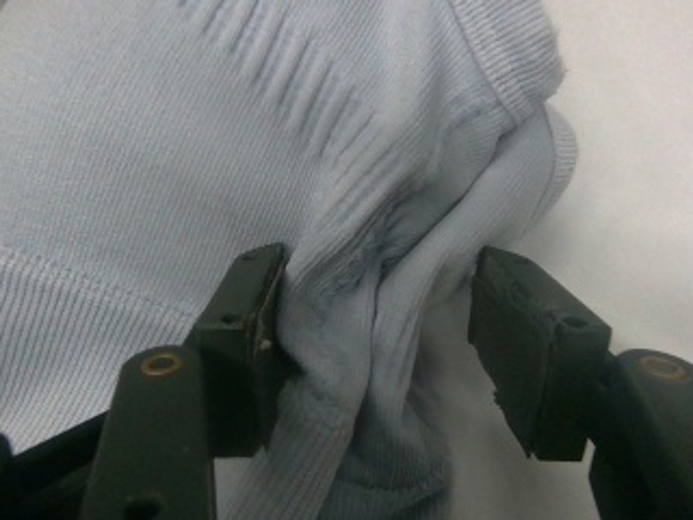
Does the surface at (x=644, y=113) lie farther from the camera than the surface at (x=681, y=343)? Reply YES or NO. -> YES
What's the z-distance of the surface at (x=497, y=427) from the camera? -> 4.6 inches
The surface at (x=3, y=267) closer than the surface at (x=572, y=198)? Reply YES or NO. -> YES
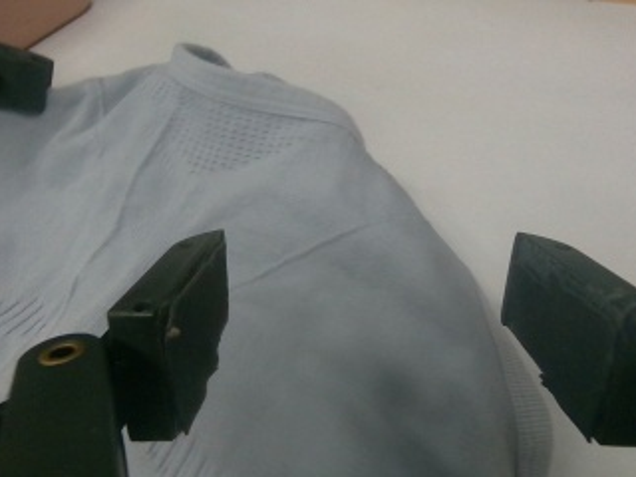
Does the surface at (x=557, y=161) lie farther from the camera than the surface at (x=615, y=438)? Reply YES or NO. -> YES
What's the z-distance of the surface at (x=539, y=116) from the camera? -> 9.6 inches
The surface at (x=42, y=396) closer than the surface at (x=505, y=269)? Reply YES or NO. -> YES
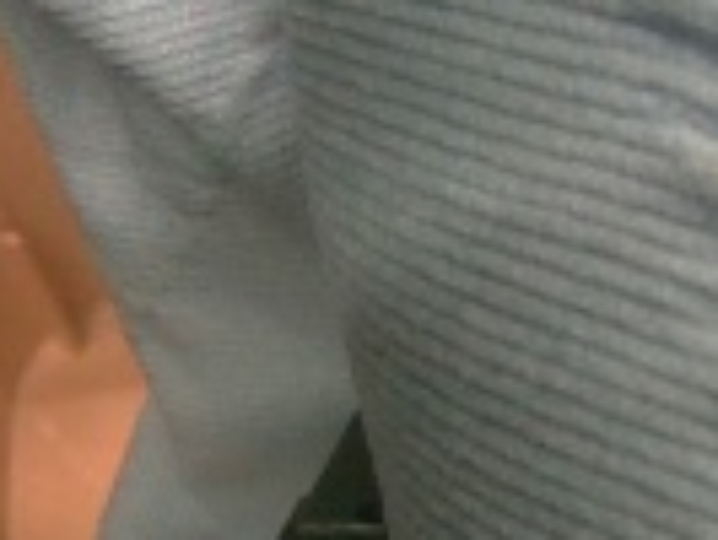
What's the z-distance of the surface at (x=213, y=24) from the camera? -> 3.6 inches
